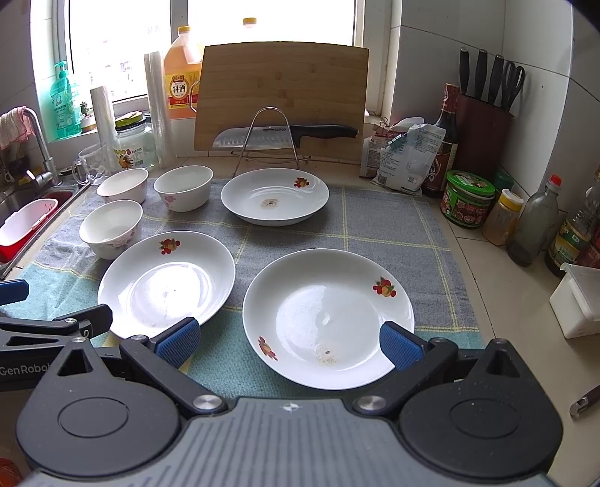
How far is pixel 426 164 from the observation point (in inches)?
18.58

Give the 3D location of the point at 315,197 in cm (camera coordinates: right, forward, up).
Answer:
(4.3, 46.8, 10.1)

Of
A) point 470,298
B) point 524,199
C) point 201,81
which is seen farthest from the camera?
point 201,81

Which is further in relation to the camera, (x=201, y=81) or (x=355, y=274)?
(x=201, y=81)

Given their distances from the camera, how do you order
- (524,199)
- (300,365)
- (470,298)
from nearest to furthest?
1. (300,365)
2. (470,298)
3. (524,199)

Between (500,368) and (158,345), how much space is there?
4.83 inches

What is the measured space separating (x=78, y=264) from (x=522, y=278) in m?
0.73

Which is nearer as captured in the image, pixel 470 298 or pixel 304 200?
pixel 470 298

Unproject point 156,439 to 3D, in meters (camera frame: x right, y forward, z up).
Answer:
(-0.025, 0.040, -0.035)

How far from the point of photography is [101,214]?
0.38 m

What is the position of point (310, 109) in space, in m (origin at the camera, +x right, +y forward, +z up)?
(0.040, 0.494, 0.290)

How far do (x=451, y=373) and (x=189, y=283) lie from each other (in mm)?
316

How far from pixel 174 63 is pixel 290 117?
0.34 meters

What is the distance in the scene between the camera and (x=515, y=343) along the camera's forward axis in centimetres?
26.4

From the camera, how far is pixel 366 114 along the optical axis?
0.57m

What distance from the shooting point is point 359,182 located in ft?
1.82

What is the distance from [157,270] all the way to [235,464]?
356mm

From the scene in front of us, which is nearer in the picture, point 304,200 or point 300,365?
point 300,365

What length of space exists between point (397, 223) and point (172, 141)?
0.54 meters

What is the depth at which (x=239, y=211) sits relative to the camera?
446 mm

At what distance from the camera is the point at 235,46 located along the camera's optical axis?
0.46 metres

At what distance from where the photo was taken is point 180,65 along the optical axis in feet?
1.67

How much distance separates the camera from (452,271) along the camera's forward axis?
36.0cm
